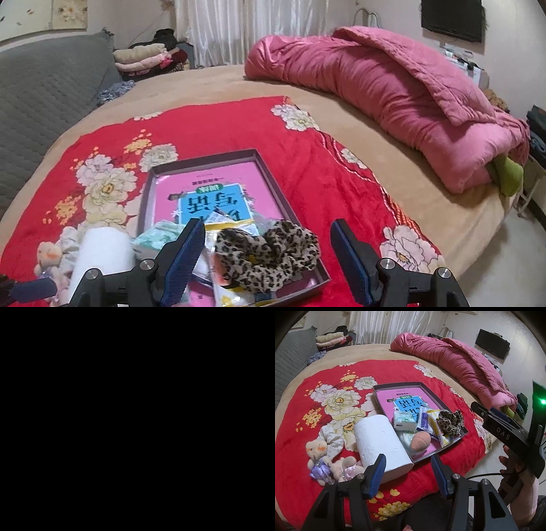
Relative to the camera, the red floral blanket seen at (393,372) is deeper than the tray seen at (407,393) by 4.5 in.
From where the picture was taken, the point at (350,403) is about 12.4 in away.
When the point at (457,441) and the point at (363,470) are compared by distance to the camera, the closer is the point at (363,470).
